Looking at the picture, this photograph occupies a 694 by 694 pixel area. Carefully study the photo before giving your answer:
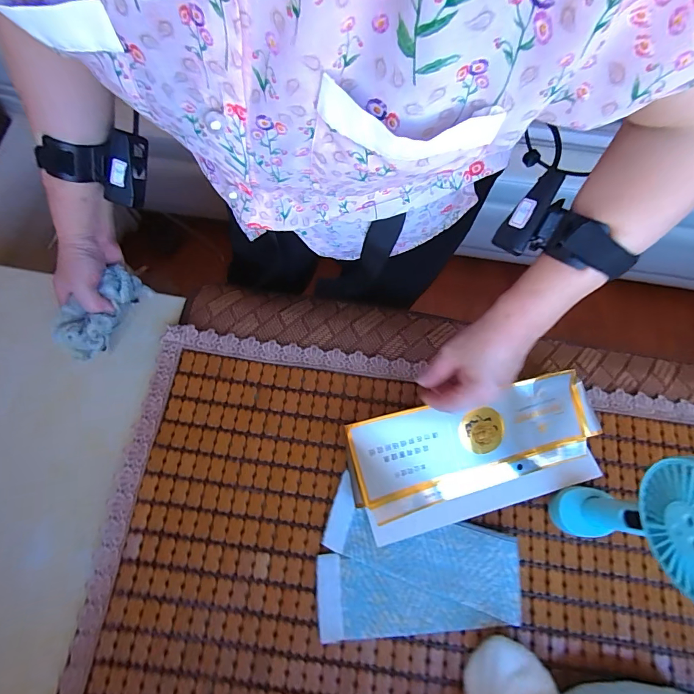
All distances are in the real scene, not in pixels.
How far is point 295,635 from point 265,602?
4.6 centimetres

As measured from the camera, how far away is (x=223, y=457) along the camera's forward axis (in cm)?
47.0

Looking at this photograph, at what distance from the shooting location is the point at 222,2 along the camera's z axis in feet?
0.55

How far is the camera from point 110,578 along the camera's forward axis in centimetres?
42.5

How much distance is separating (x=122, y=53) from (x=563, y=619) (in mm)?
609

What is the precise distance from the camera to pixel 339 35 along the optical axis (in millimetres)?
173

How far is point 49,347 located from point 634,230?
68.0 centimetres

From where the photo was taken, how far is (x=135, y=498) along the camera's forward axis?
1.464ft

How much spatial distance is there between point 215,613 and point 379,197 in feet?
1.48

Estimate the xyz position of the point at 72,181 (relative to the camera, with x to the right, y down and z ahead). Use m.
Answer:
(-0.276, -0.167, 0.392)

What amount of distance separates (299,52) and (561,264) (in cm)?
24.1

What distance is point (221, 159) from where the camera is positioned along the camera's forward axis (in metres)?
0.25

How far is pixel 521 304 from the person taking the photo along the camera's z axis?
1.063 ft

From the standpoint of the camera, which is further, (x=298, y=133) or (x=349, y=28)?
(x=298, y=133)

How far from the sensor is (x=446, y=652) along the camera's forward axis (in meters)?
0.41

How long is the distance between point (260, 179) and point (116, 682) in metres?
0.50

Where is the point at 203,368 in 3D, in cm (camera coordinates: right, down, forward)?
(-18.7, 2.7, 50.6)

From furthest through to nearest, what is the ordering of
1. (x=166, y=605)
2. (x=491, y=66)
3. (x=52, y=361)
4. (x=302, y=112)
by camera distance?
(x=52, y=361) > (x=166, y=605) > (x=302, y=112) > (x=491, y=66)

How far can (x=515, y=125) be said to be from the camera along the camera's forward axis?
189mm

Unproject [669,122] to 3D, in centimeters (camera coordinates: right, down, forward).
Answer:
(20.3, -14.1, 24.5)

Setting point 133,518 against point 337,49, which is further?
point 133,518

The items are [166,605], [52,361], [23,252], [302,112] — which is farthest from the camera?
[23,252]

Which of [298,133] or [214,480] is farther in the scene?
[214,480]
